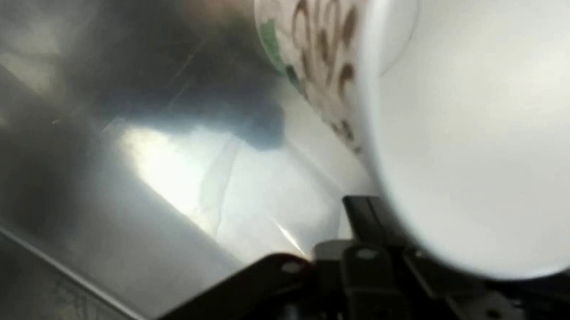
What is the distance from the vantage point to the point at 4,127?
0.176 metres

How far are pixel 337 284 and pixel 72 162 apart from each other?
0.113 meters

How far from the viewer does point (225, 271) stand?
0.734 feet

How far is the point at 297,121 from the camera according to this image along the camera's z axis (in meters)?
0.209

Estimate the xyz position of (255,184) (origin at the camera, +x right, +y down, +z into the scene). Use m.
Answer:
(-0.012, 0.010, 0.214)

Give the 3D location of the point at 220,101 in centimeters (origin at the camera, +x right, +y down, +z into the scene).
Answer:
(-2.4, -2.1, 19.7)

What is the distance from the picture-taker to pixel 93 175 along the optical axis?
19.1 cm

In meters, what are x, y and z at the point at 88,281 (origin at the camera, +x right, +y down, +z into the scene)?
(-0.076, 0.048, 0.203)

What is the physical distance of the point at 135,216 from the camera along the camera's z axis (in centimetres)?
20.2

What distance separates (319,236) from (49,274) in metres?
0.109

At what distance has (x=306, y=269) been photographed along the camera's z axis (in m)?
0.120

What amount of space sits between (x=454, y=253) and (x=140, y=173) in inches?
5.23

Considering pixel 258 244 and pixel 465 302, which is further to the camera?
pixel 258 244

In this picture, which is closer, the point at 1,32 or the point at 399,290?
the point at 399,290

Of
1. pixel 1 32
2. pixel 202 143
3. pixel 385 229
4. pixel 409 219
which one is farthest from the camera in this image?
pixel 202 143

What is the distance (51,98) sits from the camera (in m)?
0.178

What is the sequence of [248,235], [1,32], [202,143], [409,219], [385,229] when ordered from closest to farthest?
[409,219] < [385,229] < [1,32] < [202,143] < [248,235]

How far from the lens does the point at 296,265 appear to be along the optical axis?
11.9 centimetres

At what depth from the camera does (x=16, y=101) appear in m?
0.175

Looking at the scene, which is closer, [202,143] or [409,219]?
[409,219]

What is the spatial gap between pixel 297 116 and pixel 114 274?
96 millimetres

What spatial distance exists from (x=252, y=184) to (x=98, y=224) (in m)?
0.061
